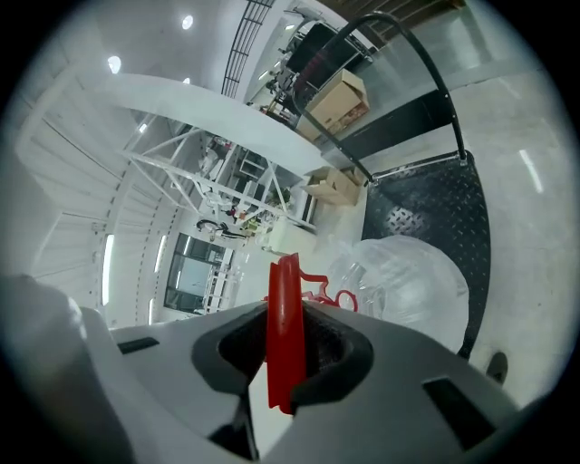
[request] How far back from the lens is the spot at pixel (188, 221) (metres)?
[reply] ~4.89 metres
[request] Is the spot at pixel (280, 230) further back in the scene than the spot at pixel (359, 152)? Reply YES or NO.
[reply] YES
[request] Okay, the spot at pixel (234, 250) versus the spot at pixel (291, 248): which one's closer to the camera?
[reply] The spot at pixel (291, 248)
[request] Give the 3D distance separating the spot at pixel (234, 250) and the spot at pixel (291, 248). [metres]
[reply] ~4.53 metres
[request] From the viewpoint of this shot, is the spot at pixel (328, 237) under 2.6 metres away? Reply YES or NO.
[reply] YES
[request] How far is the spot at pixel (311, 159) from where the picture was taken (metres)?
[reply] ~1.15 metres
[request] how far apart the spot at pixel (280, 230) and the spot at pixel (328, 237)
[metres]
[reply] ~0.44 metres
